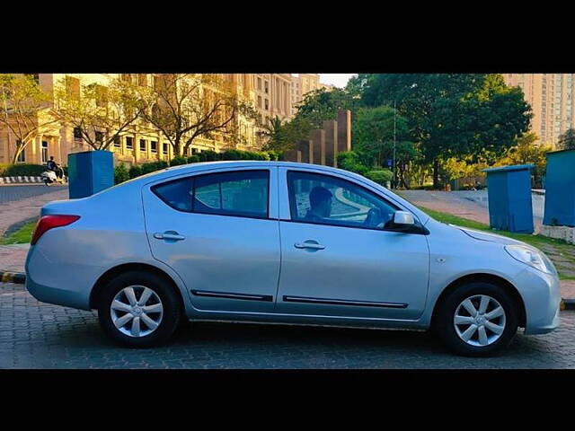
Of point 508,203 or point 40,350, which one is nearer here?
point 40,350

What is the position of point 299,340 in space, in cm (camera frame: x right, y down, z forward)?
(12, 123, 536)

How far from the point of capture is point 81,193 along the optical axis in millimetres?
12992

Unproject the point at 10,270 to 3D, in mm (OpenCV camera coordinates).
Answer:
(-4329, 863, 8555)

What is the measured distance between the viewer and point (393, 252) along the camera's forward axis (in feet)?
15.7

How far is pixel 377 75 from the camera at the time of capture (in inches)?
2025

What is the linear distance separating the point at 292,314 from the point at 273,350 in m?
0.41

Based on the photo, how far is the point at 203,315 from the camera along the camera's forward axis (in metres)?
4.96

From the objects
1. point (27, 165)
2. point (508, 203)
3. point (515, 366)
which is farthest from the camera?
point (27, 165)

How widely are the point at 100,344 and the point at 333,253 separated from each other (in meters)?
2.33

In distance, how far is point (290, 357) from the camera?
4.80 m

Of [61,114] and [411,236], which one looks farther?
[61,114]

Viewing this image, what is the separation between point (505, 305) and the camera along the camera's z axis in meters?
4.83

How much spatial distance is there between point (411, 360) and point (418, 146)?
47.1 metres

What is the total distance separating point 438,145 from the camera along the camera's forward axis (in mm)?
49062

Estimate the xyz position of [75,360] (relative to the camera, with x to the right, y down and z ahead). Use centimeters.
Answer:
(-178, 122, 460)

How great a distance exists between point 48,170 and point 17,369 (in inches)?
1269

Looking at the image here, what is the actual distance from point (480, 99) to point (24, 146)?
126 feet

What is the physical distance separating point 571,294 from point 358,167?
22228 millimetres

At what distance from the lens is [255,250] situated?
15.7ft

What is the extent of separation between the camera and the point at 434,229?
4934mm

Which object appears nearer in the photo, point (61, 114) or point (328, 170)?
point (328, 170)

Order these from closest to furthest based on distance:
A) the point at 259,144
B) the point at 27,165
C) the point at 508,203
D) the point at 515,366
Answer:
the point at 515,366, the point at 508,203, the point at 27,165, the point at 259,144
